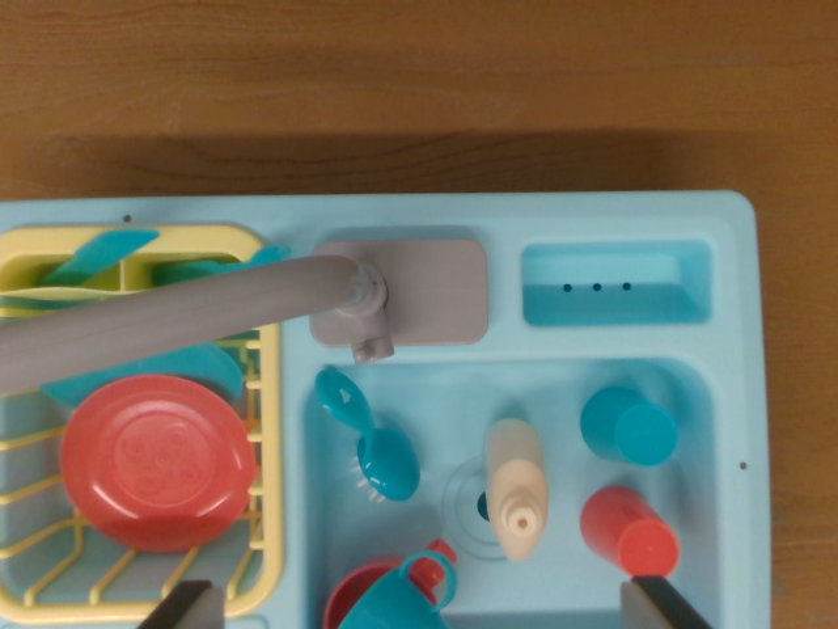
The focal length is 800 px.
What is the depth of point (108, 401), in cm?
40.9
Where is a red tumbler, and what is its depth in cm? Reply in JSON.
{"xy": [631, 531], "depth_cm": 39.3}
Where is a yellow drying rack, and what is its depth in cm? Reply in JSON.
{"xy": [270, 459], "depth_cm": 37.7}
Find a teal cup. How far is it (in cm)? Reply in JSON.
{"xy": [417, 595], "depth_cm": 38.4}
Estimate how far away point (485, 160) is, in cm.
48.7
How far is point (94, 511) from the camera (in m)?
0.423
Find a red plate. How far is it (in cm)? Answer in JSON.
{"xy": [156, 461], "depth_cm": 42.4}
